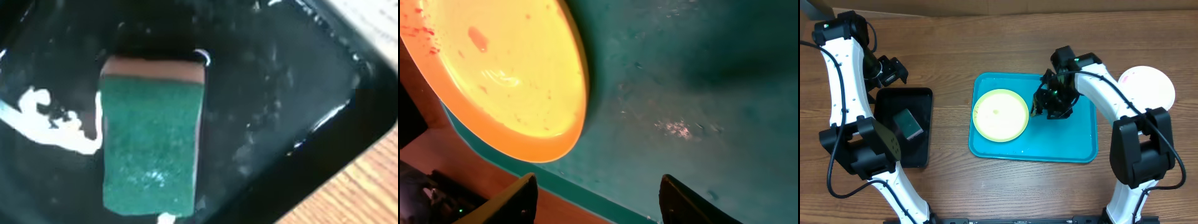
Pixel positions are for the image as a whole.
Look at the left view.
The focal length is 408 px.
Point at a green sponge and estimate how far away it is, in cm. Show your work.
Pixel: (152, 140)
Endpoints: (149, 214), (152, 61)
Size in pixels = √((152 - 149)² + (214 - 61)²) = 153 px
Physical size ≈ 9.2 cm
Depth = focal length · physical size / size in pixels = 408 · 9.2 / 153 = 24.5 cm
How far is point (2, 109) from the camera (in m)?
0.249
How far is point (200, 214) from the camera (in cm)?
28.4
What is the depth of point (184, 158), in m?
0.230
